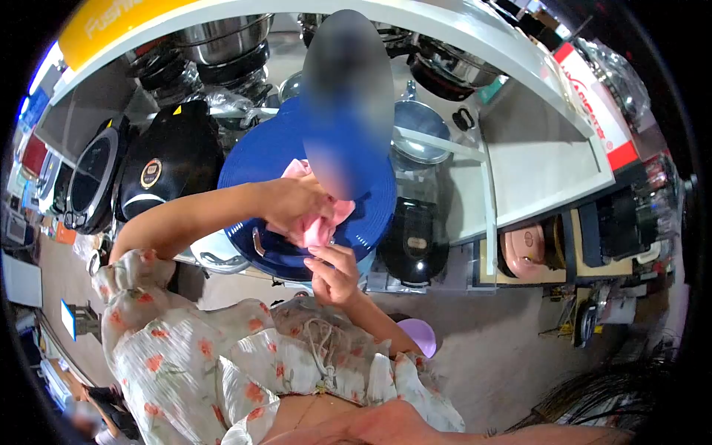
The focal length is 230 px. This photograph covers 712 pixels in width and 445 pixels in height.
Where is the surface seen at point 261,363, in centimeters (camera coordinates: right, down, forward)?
(-8.1, 11.6, 16.6)

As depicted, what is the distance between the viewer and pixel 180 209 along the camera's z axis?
0.220 metres

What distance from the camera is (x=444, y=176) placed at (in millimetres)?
1004

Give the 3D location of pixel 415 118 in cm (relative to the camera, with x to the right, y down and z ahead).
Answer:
(28.5, -51.8, 91.6)

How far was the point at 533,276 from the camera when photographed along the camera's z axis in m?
0.855

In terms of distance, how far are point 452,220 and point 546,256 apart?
22.76 inches

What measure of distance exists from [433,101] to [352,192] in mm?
864

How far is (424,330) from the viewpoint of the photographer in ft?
4.120

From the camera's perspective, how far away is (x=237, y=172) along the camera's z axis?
0.381 m

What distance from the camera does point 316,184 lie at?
32.8 centimetres

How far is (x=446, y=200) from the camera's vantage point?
0.966 meters

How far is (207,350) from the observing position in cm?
15.7

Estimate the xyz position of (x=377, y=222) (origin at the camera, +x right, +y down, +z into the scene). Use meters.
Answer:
(0.044, -0.018, 0.405)

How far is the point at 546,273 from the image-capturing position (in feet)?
3.183
